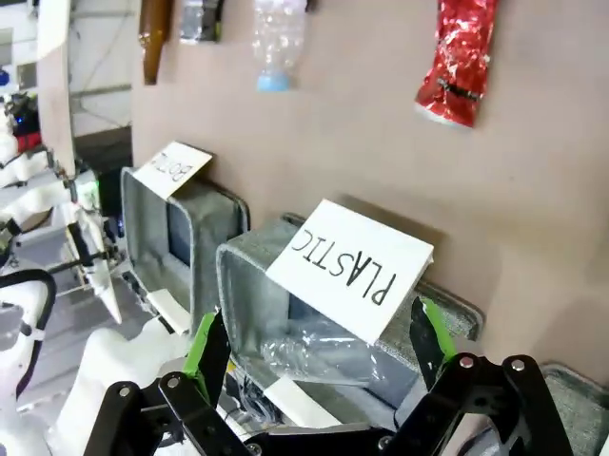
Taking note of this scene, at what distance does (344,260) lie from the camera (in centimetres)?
30.5

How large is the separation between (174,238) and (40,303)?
0.318 m

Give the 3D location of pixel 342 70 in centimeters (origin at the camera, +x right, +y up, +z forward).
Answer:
(3.8, 16.3, 31.9)

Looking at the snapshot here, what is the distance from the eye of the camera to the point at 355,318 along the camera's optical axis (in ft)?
0.902

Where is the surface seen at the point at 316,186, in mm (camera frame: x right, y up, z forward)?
(14, 54, 390)

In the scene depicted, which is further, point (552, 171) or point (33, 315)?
point (33, 315)

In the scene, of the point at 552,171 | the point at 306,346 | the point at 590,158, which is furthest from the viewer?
the point at 306,346

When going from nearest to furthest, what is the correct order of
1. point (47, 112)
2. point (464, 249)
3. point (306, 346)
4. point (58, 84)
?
point (464, 249), point (306, 346), point (58, 84), point (47, 112)

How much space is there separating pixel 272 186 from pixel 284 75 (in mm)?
146

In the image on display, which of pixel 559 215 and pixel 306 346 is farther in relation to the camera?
pixel 306 346

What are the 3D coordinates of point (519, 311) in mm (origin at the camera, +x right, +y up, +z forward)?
(196, -70, 270)

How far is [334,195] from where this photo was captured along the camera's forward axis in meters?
0.377

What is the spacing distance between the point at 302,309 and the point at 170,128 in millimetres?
391

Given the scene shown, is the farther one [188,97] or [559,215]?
[188,97]

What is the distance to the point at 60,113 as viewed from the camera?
4.237 feet

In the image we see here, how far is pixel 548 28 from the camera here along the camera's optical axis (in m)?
0.181

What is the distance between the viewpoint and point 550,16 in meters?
0.175

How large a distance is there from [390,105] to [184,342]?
674 mm

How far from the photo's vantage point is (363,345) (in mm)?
413

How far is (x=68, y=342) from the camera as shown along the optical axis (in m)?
3.192

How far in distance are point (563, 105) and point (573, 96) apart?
0.012 metres

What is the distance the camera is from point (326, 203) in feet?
1.120

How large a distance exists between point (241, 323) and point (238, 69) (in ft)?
1.136
